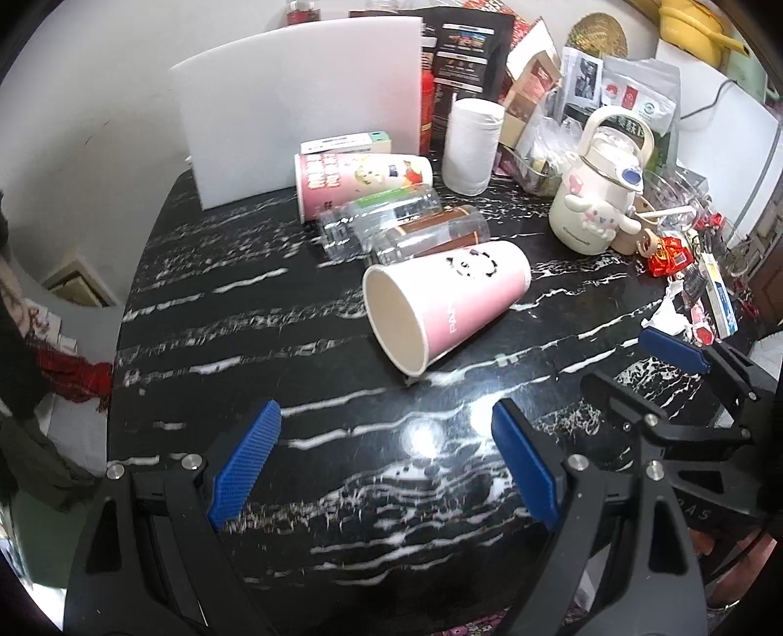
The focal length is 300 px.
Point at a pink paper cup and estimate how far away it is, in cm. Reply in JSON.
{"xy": [425, 306], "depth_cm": 19.6}
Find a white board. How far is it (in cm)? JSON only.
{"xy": [257, 96], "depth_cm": 30.5}
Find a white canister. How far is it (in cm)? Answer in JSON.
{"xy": [474, 120], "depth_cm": 31.1}
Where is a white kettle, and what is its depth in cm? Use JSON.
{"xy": [593, 199], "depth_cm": 26.4}
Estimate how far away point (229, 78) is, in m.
0.271
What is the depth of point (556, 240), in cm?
35.9
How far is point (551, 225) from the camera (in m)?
0.352
